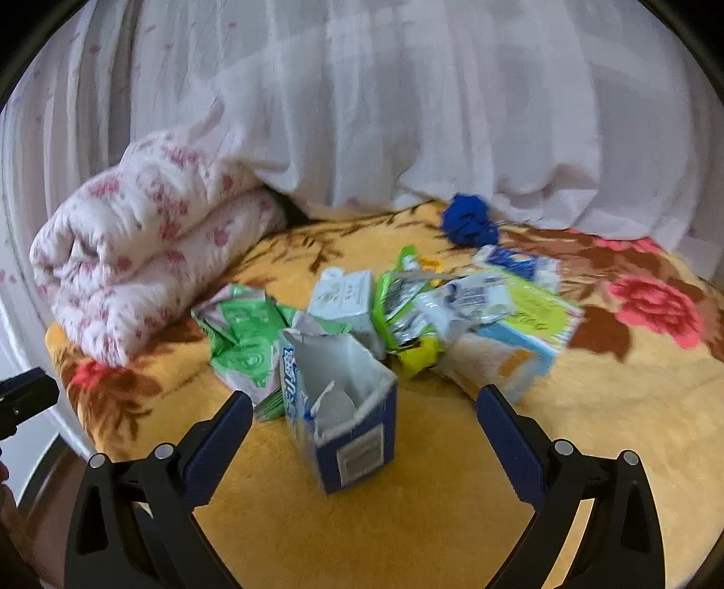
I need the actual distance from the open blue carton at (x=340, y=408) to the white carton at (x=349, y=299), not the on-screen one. about 0.133 m
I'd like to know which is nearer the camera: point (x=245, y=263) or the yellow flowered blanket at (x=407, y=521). the yellow flowered blanket at (x=407, y=521)
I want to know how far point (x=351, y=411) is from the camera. about 0.120 m
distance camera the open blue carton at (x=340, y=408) about 0.118 m
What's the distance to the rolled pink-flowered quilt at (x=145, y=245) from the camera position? about 0.300 m
